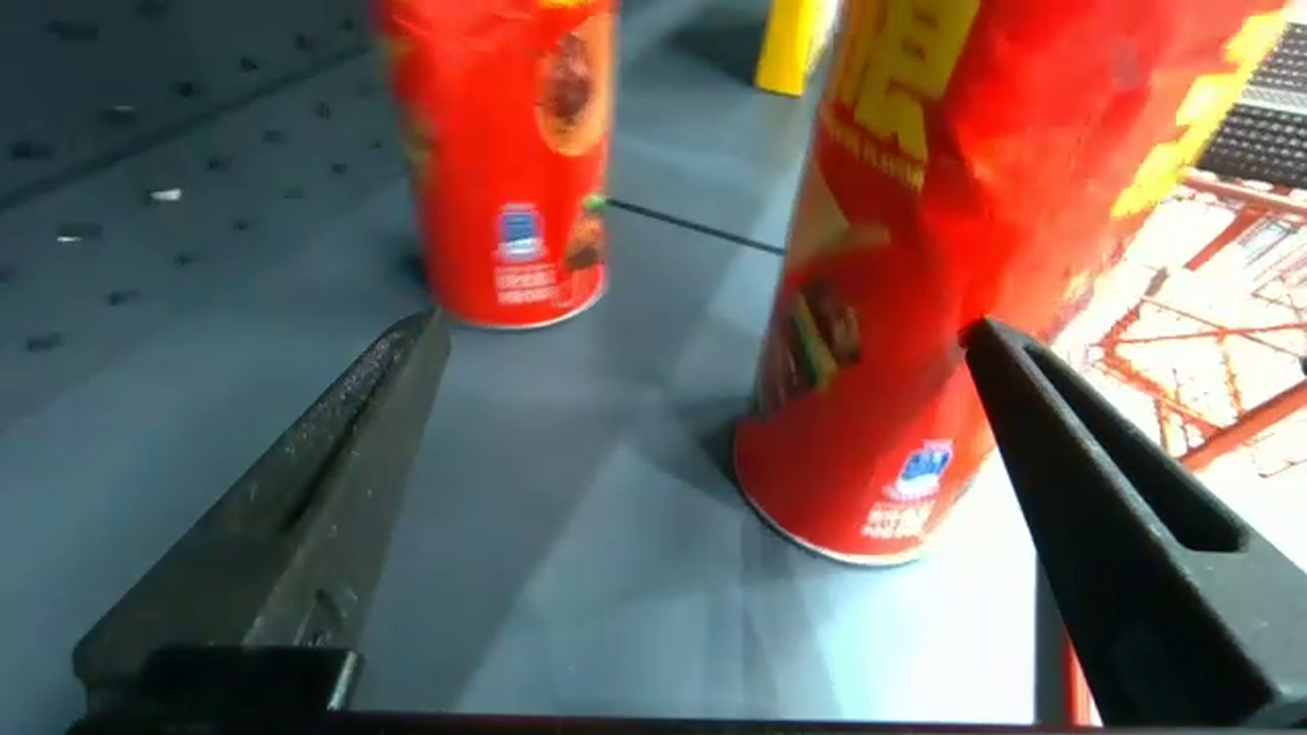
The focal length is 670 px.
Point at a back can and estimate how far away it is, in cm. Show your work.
Position in the image: (501, 166)
Endpoints: (413, 164), (607, 164)
Span in the image = 607 - 413 = 194 px
True span ≈ 6.0 cm
Depth = focal length · true span / span in the image = 670 · 6.0 / 194 = 20.7 cm
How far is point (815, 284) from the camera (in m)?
0.144
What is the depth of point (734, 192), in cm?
32.8
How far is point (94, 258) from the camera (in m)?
0.214
